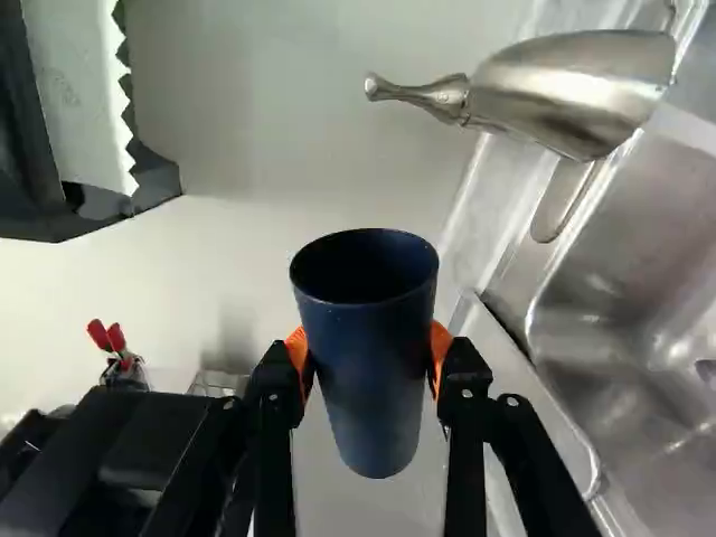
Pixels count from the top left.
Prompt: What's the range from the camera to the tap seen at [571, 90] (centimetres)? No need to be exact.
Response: 11 centimetres

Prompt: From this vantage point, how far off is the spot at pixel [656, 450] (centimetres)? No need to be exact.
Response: 26 centimetres

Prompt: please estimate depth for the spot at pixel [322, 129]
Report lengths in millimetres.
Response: 385 millimetres

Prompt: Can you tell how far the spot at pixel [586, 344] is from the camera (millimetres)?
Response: 357 millimetres

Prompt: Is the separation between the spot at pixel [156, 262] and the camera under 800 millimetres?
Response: yes

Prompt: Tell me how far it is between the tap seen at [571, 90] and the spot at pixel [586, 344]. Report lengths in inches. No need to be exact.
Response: 14 inches

